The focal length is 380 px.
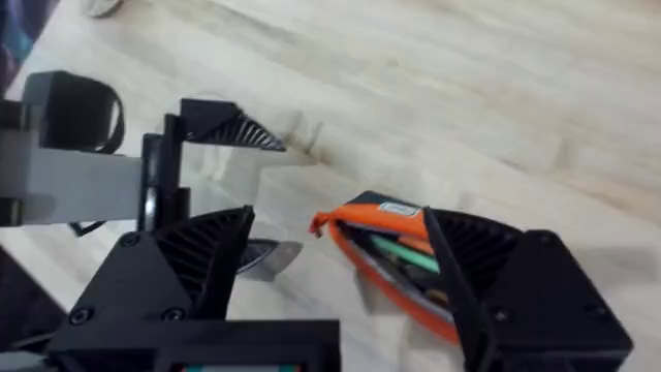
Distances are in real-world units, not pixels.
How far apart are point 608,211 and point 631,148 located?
0.06 m

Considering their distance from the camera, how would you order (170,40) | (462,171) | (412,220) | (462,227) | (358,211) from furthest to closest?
(170,40) → (462,171) → (358,211) → (412,220) → (462,227)

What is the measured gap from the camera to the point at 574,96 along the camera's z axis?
0.38 metres

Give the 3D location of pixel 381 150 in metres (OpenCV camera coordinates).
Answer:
(0.054, -0.035, 0.433)

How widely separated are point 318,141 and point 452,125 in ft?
0.51

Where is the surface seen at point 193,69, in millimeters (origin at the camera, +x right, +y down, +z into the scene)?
(-203, -160, 544)

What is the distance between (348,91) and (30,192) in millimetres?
325

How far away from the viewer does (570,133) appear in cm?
37.6

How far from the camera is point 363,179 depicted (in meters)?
0.43

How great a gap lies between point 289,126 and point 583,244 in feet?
1.12

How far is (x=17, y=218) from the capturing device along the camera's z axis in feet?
0.83

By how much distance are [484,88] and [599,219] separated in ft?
0.56

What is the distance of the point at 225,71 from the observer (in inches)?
20.71

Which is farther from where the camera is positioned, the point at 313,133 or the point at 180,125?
the point at 313,133

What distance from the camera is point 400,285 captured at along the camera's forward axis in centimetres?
33.5

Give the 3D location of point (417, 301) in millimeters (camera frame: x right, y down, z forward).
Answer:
(71, 103, 323)

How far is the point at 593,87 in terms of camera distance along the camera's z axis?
377 millimetres

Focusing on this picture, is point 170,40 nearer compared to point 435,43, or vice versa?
point 435,43

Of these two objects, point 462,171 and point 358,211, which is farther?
point 462,171

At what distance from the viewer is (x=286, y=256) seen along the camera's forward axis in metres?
0.45

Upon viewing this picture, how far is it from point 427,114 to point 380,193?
0.341 ft

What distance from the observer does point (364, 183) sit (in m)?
0.43

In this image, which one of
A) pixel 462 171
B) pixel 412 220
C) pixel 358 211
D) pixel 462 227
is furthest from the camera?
pixel 462 171
